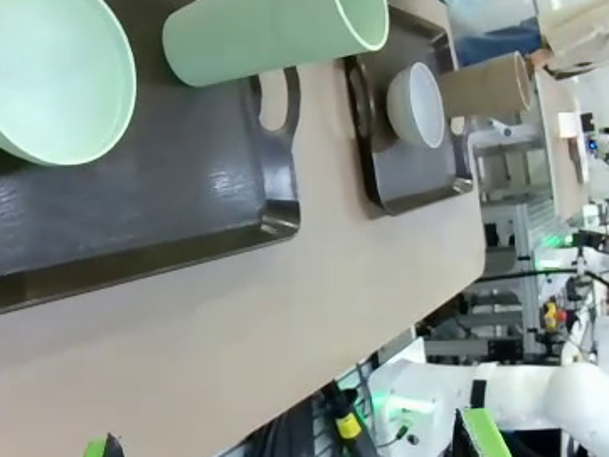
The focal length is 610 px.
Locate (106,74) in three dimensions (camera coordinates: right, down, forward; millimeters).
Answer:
(-129, -102, 379)

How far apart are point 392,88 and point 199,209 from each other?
414 millimetres

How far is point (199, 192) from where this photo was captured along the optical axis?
1.832ft

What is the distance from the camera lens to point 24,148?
307 millimetres

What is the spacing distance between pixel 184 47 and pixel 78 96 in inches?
5.06

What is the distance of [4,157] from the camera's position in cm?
36.1

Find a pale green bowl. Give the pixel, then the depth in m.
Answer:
(49, 66), 0.355 m

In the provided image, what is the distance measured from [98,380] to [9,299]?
0.12m

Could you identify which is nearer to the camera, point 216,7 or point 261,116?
point 216,7

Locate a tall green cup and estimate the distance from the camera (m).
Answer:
(275,14), 0.410 m

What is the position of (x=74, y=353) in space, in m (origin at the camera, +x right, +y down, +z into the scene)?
(-0.166, 0.092, 0.416)

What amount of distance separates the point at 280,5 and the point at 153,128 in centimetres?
16.7

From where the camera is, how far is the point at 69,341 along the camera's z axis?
0.41 metres

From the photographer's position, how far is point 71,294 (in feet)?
1.28

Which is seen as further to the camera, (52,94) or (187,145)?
(187,145)

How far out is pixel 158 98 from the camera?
510mm

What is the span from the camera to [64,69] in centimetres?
36.3

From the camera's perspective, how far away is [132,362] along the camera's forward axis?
18.62 inches
